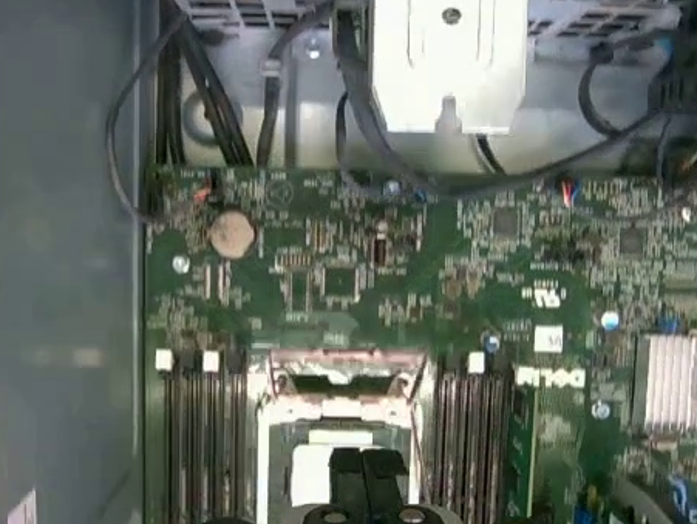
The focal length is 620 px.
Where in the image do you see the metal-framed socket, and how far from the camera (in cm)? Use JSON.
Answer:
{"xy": [337, 379], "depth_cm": 27.9}

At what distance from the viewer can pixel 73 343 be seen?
0.206 meters

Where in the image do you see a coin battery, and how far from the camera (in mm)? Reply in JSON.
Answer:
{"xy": [234, 231], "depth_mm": 271}

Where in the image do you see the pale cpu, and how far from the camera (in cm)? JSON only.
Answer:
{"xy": [309, 466], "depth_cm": 28.0}

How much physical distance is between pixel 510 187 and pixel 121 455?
0.668ft

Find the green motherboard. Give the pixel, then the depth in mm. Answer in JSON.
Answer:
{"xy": [484, 263], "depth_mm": 283}

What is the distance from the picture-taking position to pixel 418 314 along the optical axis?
28.4 centimetres

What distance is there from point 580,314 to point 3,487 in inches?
9.38

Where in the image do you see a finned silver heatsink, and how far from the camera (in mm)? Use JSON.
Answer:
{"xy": [696, 379], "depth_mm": 282}

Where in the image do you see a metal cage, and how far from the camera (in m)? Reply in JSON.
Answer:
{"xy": [453, 0], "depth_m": 0.189}

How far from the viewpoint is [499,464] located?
0.290 metres

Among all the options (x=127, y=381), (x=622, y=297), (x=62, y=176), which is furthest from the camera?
(x=622, y=297)

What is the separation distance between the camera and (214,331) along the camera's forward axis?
0.923ft

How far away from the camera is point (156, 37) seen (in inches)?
10.74

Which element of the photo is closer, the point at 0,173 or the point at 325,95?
the point at 0,173

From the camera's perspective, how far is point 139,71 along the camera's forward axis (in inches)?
9.46

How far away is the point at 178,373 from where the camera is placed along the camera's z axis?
0.274m

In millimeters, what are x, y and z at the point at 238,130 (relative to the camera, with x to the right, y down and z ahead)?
(-51, -61, 283)

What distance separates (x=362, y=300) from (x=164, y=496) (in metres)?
0.131

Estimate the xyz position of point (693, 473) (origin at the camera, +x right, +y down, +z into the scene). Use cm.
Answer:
(16.3, 10.0, 29.7)

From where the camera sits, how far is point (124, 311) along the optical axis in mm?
260

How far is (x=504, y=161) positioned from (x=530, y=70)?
0.145 ft
